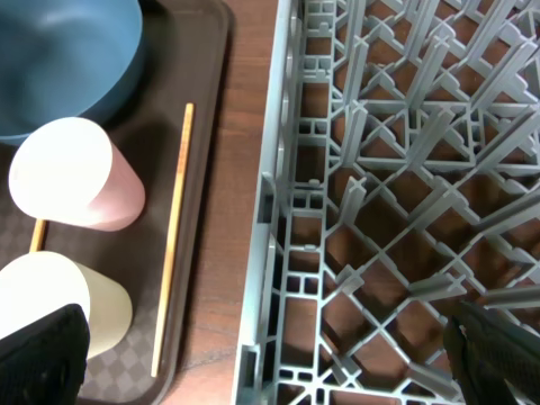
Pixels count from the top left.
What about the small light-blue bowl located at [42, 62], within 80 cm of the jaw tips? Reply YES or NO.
YES
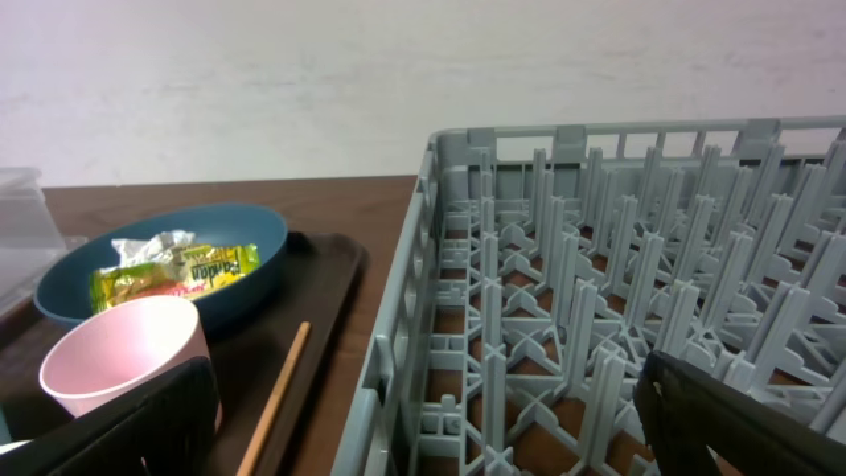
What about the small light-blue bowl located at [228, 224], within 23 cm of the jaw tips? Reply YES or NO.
NO
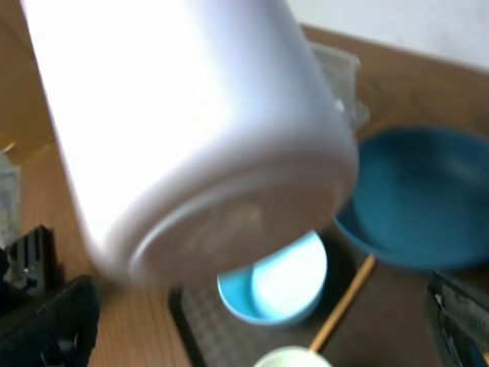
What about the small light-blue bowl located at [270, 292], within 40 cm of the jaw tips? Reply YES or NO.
YES
